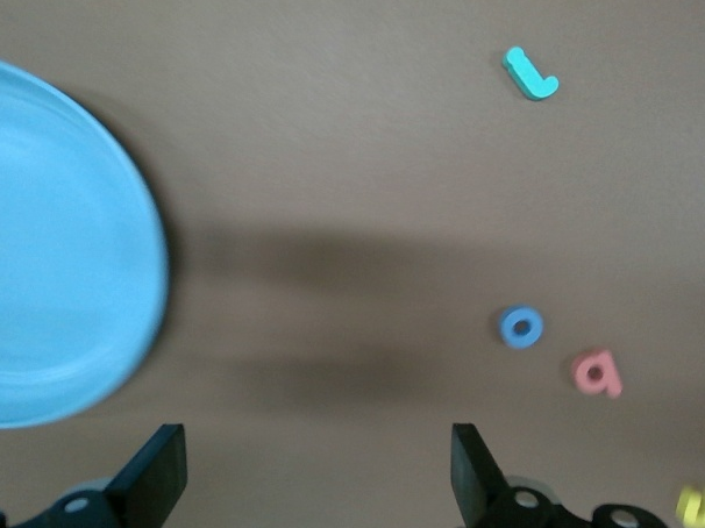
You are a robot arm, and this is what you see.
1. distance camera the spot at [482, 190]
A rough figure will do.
26 centimetres.
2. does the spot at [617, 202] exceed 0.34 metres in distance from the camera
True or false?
False.
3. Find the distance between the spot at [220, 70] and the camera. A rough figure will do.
24 centimetres.
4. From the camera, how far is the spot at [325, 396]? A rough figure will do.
28 centimetres.
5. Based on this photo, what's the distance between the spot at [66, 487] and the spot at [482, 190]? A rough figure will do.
32 centimetres.
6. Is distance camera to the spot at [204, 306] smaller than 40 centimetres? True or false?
True.
